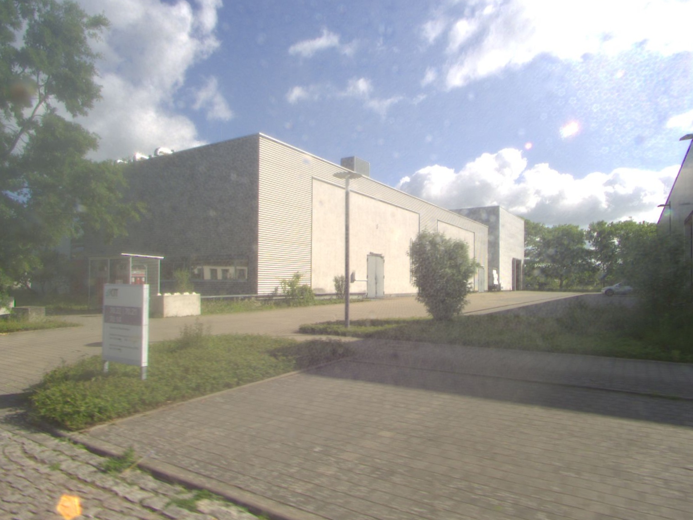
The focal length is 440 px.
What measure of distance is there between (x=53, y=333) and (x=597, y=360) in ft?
41.9

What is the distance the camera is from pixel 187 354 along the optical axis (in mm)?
7175

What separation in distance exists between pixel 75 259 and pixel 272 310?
21.9 meters

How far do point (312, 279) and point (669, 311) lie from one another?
64.7 ft

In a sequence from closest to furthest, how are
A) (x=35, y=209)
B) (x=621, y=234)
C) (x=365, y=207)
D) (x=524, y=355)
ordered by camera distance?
(x=524, y=355) → (x=35, y=209) → (x=365, y=207) → (x=621, y=234)

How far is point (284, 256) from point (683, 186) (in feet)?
102

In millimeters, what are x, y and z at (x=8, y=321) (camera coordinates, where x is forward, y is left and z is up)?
(12770, 9521, -1676)

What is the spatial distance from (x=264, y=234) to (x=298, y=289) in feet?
11.0

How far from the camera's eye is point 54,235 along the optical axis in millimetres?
13165

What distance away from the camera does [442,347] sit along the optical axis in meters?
9.49

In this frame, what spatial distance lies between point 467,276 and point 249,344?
7690 mm

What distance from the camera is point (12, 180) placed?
1310cm

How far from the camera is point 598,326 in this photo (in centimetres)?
1272

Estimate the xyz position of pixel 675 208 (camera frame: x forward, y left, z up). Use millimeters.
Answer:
(40001, -30076, 4541)

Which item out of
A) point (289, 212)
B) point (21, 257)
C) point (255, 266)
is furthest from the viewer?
point (289, 212)

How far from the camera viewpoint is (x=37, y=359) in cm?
806

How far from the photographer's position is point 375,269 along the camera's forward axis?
33.7 metres

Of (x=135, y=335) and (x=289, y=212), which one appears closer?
(x=135, y=335)

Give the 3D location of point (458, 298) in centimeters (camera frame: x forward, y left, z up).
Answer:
(1352, -345, -113)

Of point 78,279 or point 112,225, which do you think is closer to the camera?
point 112,225

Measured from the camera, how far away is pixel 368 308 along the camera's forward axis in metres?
21.8

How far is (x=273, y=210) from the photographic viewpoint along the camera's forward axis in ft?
79.3
